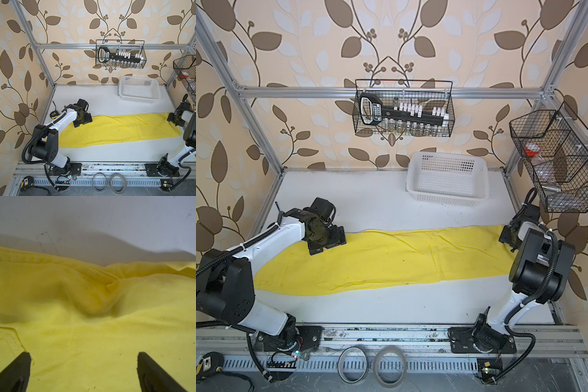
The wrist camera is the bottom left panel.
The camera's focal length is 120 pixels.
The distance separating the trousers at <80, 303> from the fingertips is 41mm.
